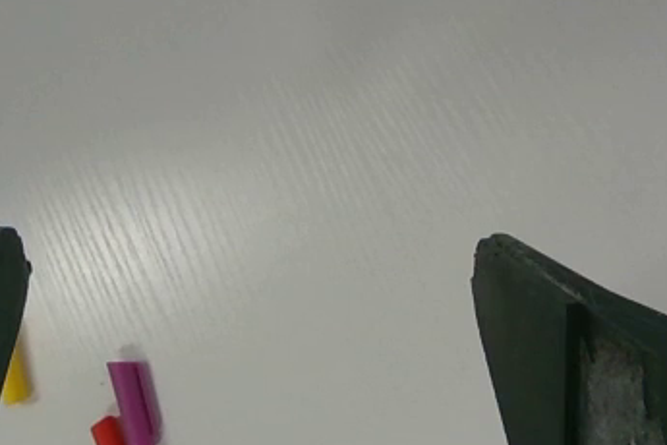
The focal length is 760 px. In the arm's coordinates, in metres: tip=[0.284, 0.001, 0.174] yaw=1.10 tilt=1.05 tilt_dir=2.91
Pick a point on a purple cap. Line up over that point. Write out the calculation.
Purple cap: at (132, 378)
Going straight down, the gripper lands at: (431, 244)
Gap right in the image ≈ -0.132 m
Gap up in the image ≈ -0.060 m
Image right, in the arm's axes = (cos(yaw), sin(yaw)) = (cos(1.10), sin(1.10)) = (0.454, 0.891)
Image up, in the arm's axes = (-sin(yaw), cos(yaw)) = (-0.891, 0.454)
Move = gap right * image right + gap up * image up = -0.132 * (0.454, 0.891) + (-0.060) * (-0.891, 0.454) = (-0.006, -0.145) m
Target = tip + move = (0.284, 0.001) + (-0.006, -0.145) = (0.278, -0.144) m
Distance to move = sqrt((-0.006)^2 + (-0.145)^2) = 0.145 m
Lined up to begin with (within 0.02 m)? 0.145 >= 0.02, so no
